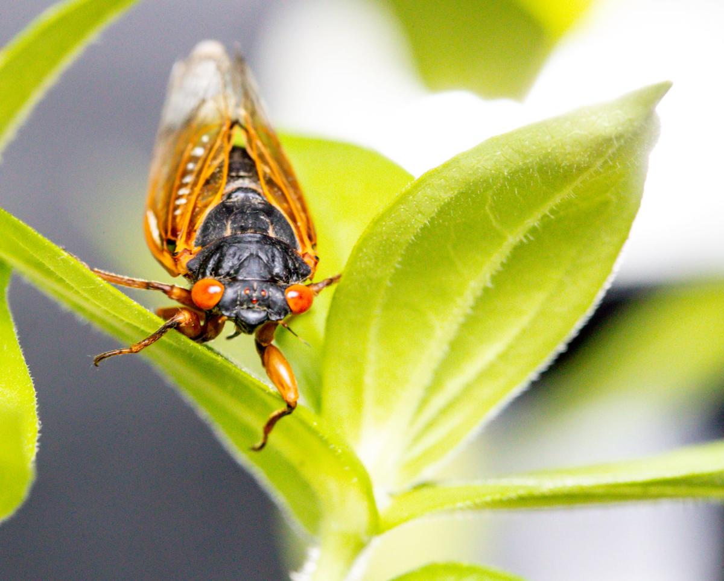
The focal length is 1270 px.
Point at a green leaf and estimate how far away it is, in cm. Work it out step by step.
Location: (478, 280)
Edge pixels: (345, 437), (663, 83)
Size in the image = √((663 − 345)² + (437 − 83)²) = 476 px
Real size ≈ 3.6 cm
Depth = focal length × real size / size in the image = 1270 × 3.6 / 476 = 9.6 cm
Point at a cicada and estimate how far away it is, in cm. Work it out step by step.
Location: (227, 217)
Edge pixels: (201, 43), (259, 449)
Size in the image = √((259 − 201)² + (449 − 43)²) = 410 px
Real size ≈ 3.6 cm
Depth = focal length × real size / size in the image = 1270 × 3.6 / 410 = 11.2 cm
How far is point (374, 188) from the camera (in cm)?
10.5
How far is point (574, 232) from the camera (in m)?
0.096
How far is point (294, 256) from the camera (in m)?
0.108
